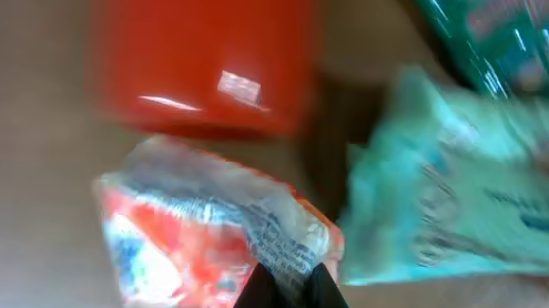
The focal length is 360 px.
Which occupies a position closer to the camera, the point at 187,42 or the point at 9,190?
the point at 187,42

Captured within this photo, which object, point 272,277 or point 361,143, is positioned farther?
point 361,143

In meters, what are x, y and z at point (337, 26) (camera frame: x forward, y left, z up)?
(0.147, -0.027, 0.053)

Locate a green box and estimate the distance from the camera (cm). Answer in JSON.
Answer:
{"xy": [528, 4], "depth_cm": 11.8}

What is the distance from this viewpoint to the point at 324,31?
0.147m

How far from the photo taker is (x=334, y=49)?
147 mm

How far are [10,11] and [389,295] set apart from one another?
0.618 ft

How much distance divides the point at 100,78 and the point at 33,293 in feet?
0.283

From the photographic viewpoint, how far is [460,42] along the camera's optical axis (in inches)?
5.08

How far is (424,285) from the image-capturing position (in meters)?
0.150

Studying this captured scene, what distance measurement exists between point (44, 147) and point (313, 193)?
0.106 m

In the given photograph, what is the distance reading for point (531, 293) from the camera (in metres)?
0.153

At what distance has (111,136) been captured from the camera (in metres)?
0.143

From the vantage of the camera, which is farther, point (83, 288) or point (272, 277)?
point (83, 288)

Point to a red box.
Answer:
[207, 43]

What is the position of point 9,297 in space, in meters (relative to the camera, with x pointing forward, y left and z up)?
(0.141, 0.100, -0.054)

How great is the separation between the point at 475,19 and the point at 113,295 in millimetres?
171

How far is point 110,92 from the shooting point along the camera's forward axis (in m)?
0.143

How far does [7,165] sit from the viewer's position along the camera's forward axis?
0.141 metres

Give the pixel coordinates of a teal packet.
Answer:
[486, 193]
